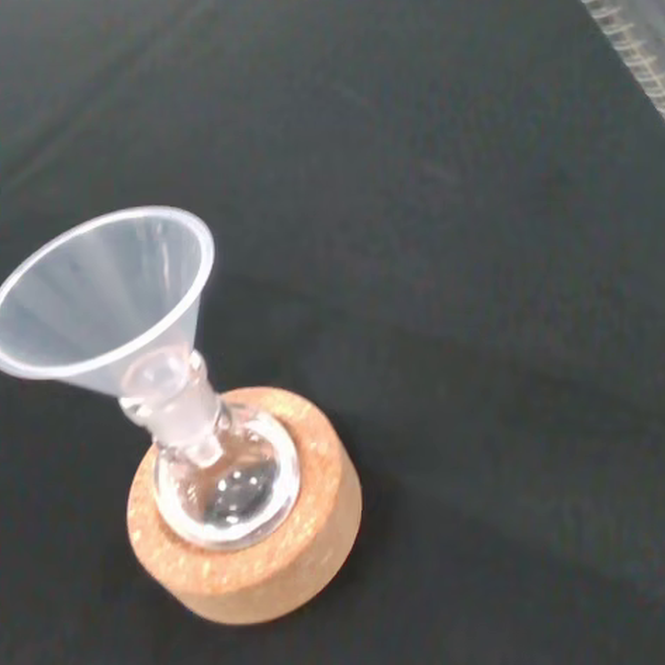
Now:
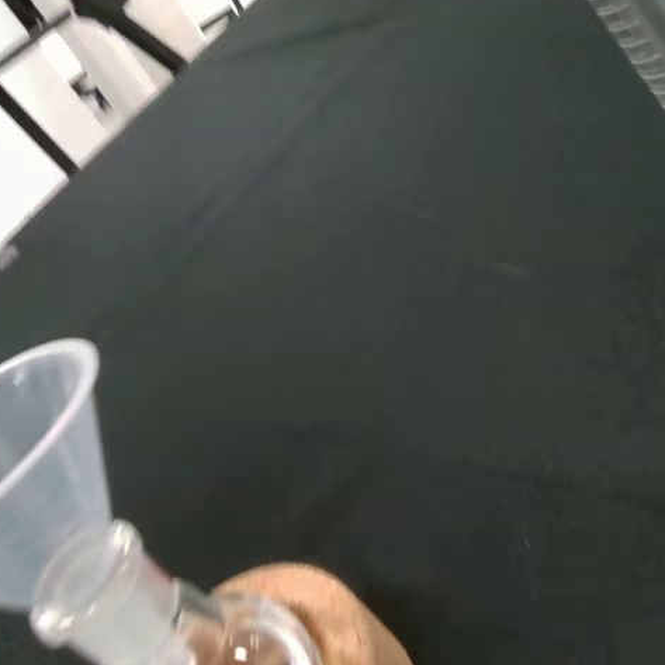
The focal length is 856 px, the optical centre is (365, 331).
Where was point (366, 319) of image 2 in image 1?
[311, 189]
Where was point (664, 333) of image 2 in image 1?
[558, 243]
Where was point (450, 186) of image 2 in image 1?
[390, 76]
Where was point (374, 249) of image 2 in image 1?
[318, 123]
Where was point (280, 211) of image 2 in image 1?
[222, 63]
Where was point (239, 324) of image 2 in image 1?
[187, 170]
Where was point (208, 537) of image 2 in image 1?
hidden
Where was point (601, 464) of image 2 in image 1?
[502, 337]
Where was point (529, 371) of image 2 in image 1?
[452, 257]
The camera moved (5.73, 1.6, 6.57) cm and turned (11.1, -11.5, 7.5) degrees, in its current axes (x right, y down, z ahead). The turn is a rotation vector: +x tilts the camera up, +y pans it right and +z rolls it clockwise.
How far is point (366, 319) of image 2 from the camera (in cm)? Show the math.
Same point in image 1: (311, 189)
Lens distortion: small
Without the rotation = (311, 189) rotated by (-11.1, 11.5, -7.5) degrees = (476, 353)
Shift in x = 476 − 366 = 110 px
Pixels from centre = 476 − 365 = 111 px
Depth = (focal length × move right − pixels from centre × move ahead) / shift = (856 × 5.73 − 111 × 6.57) / 110 = (4904.88 − 729.27) / 110 = 4175.61 / 110 = 38.0 cm
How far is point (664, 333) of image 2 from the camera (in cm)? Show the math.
Same point in image 1: (558, 243)
Lens distortion: small
Without the rotation = (558, 243) rotated by (-11.1, 11.5, -7.5) degrees = (745, 371)
Shift in x = 745 − 664 = 81 px
Pixels from centre = 745 − 365 = 380 px
Depth = (focal length × move right − pixels from centre × move ahead) / shift = (856 × 5.73 − 380 × 6.57) / 81 = (4904.88 − 2496.6) / 81 = 2408.28 / 81 = 29.7 cm
